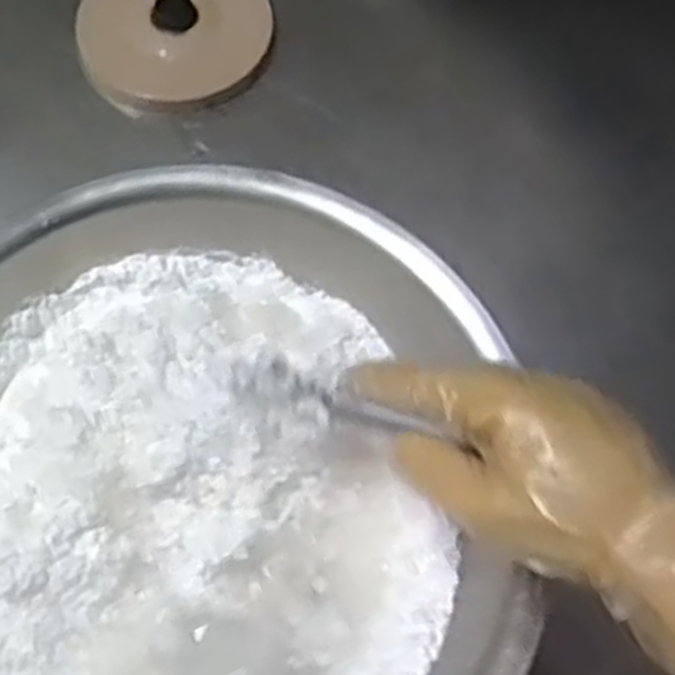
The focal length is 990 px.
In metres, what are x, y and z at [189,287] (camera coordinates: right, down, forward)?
(-0.097, -0.033, 0.642)

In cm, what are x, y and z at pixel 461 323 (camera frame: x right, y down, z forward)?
(7.0, -1.0, 60.0)

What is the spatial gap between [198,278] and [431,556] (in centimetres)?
22.0

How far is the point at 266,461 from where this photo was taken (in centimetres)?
59.3

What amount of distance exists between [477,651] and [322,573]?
10.5 cm

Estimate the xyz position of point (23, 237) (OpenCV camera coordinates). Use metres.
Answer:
(-0.195, -0.061, 0.592)

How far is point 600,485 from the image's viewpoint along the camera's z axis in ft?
1.43

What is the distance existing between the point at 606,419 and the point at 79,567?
0.976ft

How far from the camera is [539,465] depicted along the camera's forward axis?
443 millimetres

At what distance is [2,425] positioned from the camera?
617mm

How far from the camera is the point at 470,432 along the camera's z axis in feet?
1.51

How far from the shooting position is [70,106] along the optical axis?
0.76 meters

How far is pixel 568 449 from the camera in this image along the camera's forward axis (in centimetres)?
44.4

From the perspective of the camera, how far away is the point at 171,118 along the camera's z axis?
0.76m

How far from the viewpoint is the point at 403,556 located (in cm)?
61.0
